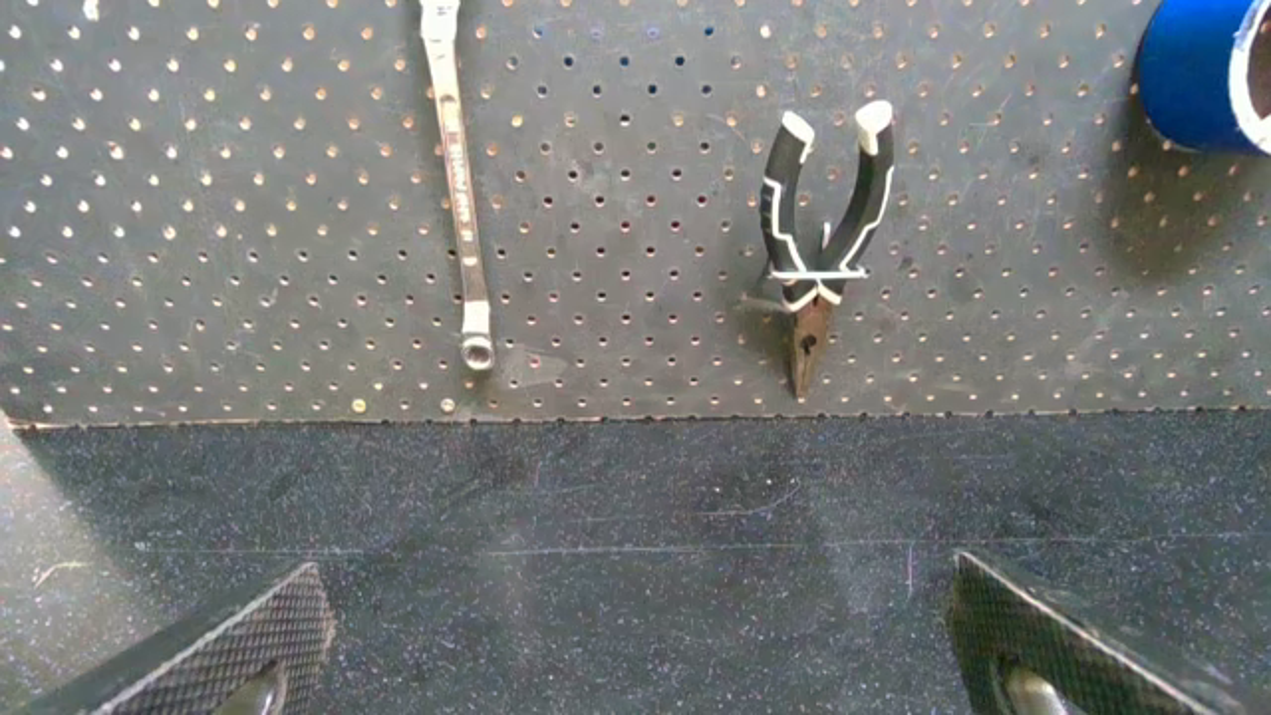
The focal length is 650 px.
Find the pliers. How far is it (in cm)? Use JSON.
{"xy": [815, 261], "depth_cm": 34.0}
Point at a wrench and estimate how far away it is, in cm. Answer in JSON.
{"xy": [439, 36], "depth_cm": 27.2}
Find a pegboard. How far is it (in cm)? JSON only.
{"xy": [231, 269], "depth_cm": 33.7}
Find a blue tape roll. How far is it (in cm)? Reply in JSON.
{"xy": [1202, 102], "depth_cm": 28.0}
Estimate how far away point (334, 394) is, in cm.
37.2
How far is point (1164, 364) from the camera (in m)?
0.374
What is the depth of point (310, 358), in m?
0.362
